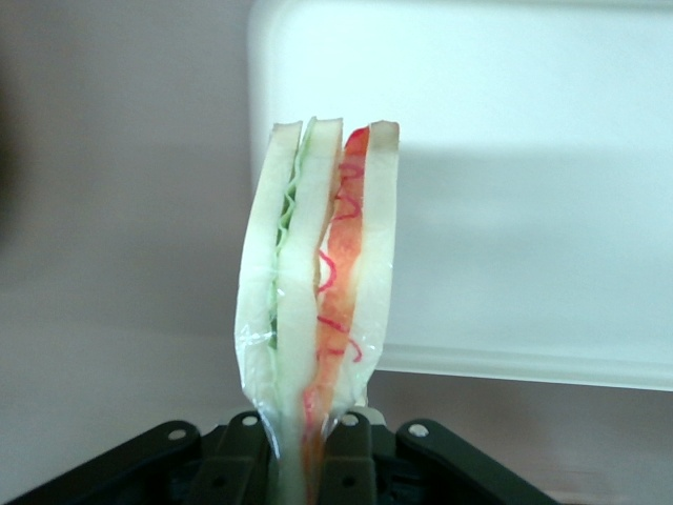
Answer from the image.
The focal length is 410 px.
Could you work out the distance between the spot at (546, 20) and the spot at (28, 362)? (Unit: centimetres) 47.7
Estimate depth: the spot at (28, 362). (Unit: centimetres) 36.1
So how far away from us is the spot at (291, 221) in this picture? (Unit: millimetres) 125
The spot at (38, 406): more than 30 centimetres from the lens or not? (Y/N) Y
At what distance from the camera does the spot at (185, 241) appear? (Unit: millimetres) 307
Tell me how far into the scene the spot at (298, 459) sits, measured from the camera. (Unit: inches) 4.1
